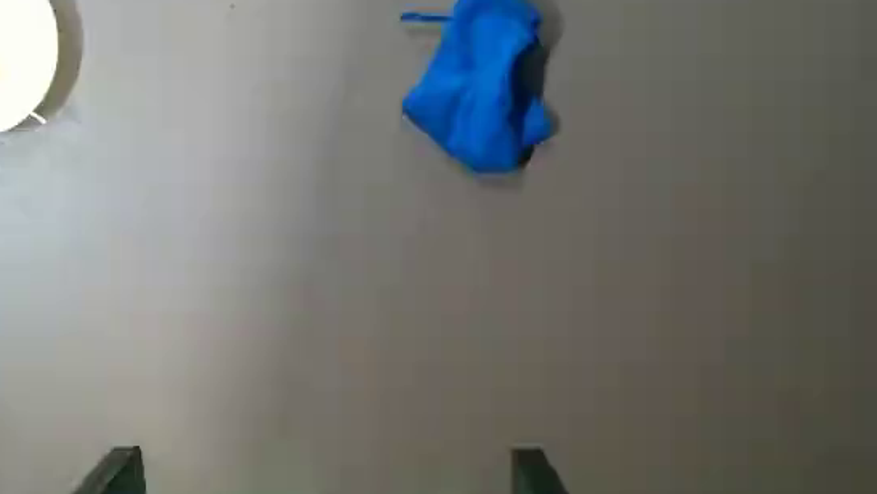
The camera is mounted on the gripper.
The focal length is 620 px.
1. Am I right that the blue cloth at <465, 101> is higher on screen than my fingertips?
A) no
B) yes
B
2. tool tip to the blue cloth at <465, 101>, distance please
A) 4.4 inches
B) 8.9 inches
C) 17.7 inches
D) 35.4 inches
C
